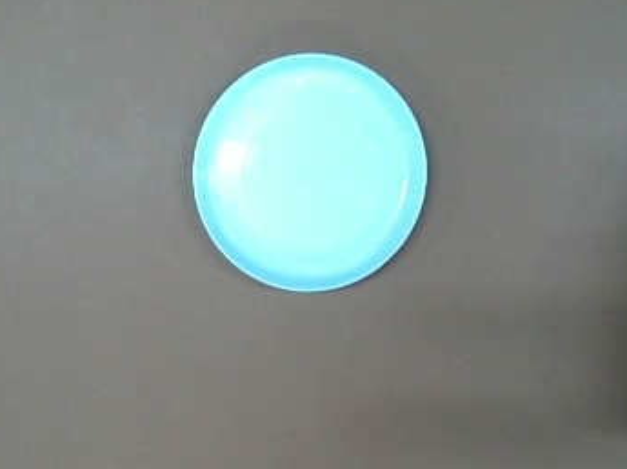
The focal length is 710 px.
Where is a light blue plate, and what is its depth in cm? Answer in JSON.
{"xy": [309, 153], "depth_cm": 56.7}
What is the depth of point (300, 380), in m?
0.606
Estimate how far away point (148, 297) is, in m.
0.603
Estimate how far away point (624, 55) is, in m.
0.545
